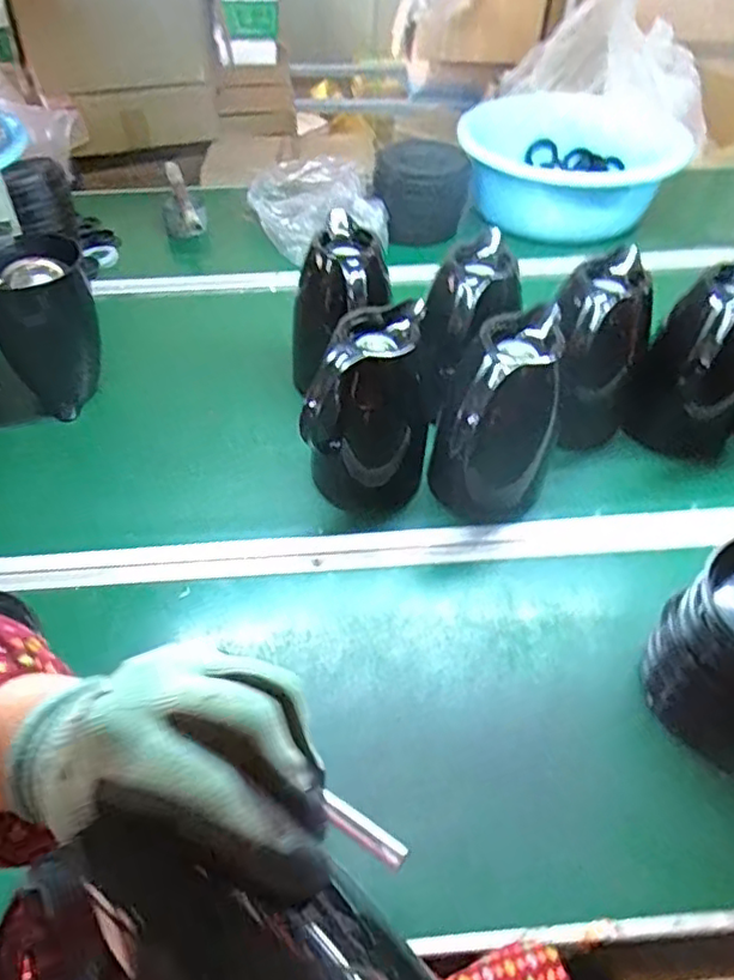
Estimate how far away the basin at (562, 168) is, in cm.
118.8
